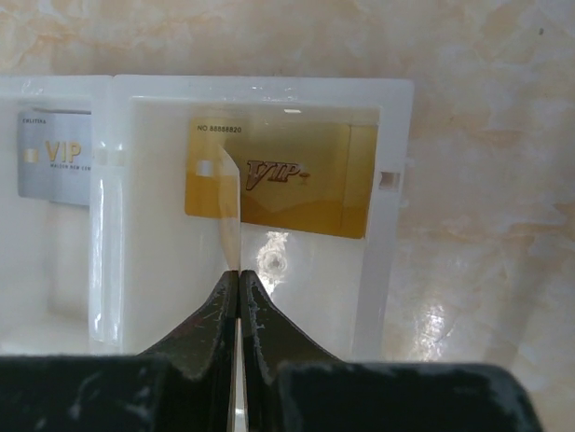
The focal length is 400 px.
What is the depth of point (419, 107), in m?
0.21
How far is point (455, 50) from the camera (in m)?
0.20
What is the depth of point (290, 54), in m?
0.22
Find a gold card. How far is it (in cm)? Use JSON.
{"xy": [304, 160], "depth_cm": 20.0}
